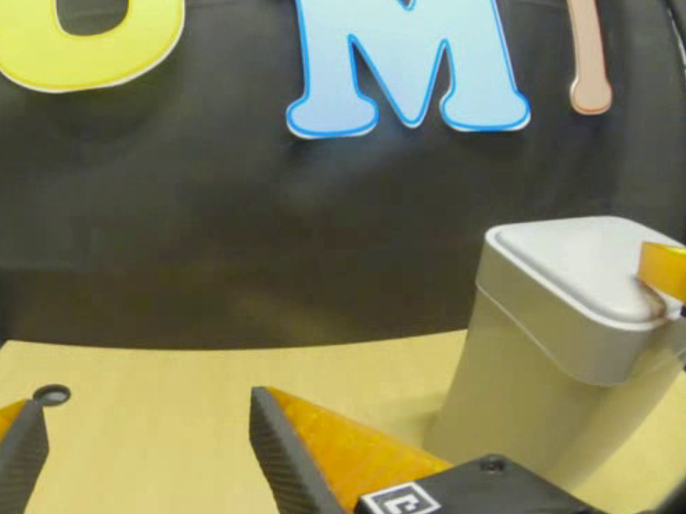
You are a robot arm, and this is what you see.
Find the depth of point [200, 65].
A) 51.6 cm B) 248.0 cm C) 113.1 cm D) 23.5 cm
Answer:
A
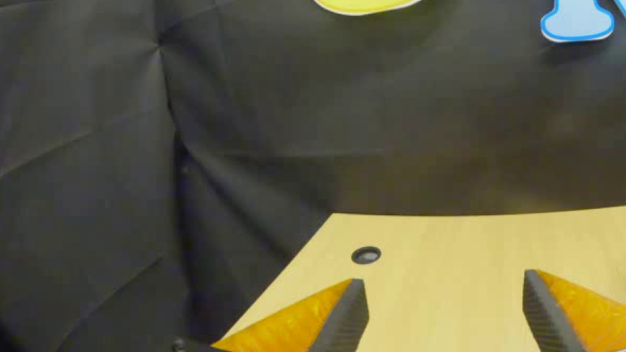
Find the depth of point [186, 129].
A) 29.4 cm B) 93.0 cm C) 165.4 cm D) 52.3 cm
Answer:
B
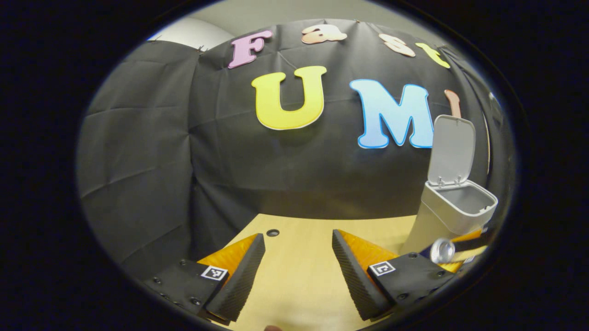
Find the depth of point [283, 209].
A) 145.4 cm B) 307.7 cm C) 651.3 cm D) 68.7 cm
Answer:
D
